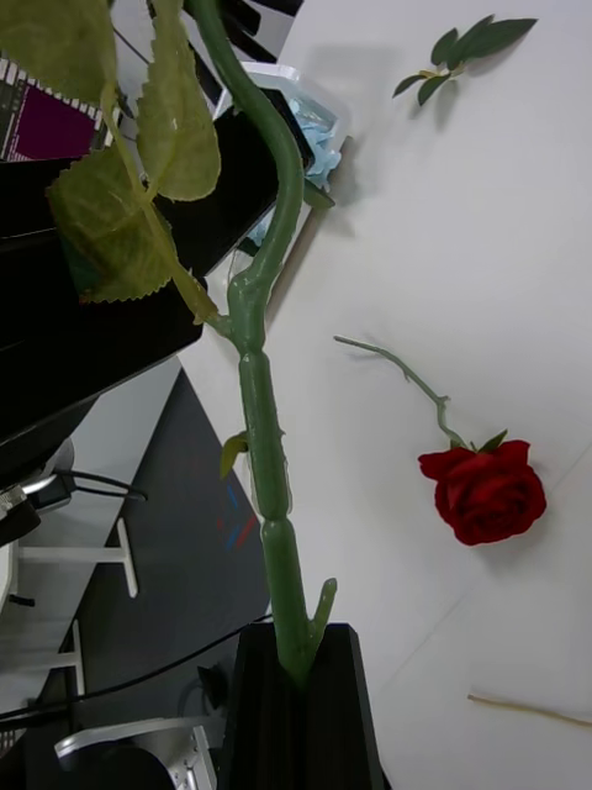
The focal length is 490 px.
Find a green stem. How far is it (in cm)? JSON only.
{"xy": [440, 401], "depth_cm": 48.1}
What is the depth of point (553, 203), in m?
0.423
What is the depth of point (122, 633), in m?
2.967
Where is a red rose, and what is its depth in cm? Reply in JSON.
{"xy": [502, 491], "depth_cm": 36.2}
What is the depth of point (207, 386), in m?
0.912
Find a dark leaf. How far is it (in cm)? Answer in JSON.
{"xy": [440, 51], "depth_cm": 56.3}
